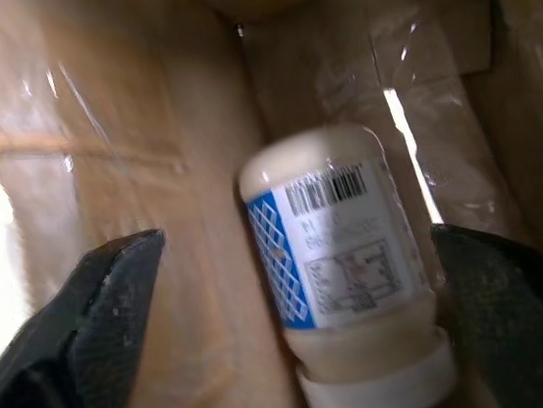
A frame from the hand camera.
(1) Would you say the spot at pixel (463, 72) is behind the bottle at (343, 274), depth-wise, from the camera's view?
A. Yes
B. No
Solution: A
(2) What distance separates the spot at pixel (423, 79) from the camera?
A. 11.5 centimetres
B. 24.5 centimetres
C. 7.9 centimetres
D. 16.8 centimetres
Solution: D
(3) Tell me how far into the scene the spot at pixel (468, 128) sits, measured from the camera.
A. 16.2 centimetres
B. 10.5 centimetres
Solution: A
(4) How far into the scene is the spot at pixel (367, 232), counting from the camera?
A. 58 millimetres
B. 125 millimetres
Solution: B
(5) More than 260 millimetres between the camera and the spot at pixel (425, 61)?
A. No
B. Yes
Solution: A
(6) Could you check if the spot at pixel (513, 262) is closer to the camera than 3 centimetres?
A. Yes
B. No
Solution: B
